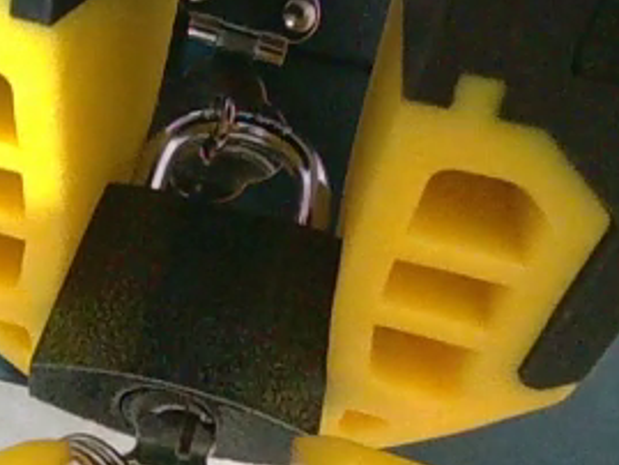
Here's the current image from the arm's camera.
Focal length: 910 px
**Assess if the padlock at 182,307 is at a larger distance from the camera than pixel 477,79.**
Yes

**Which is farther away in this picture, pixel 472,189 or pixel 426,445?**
Pixel 426,445

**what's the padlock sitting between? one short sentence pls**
The padlock is between two yellow gripper fingers with cutouts in them.

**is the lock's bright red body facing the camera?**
The lock's body is black, not red.

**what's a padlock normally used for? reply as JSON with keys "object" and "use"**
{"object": "padlock", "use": "locking things like doors, lids or gates shut"}

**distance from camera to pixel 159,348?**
Approx. 97 mm

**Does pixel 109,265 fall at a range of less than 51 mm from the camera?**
No

